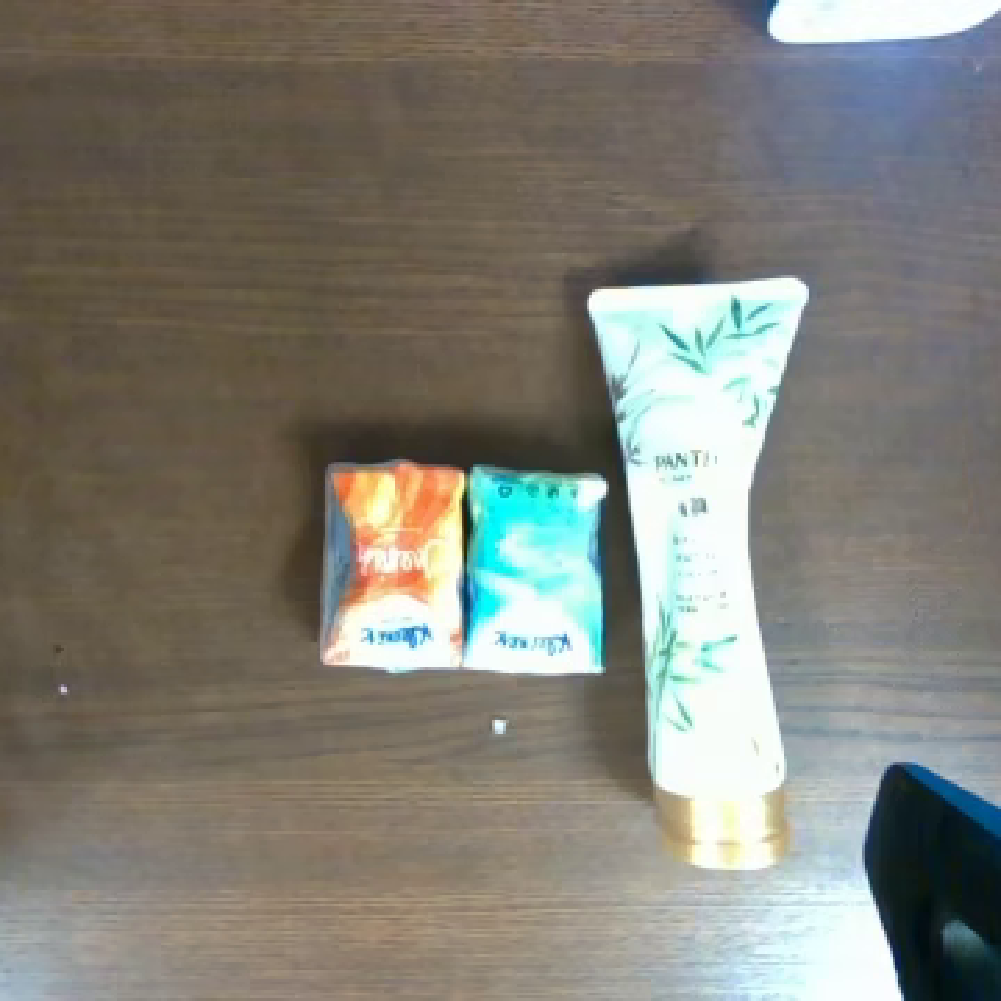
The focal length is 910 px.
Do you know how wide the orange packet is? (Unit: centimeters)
5.1 centimetres
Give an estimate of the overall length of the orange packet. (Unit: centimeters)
7.6 centimetres
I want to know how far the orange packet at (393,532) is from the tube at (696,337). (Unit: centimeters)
12.9 centimetres
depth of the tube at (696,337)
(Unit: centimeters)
32.4 centimetres
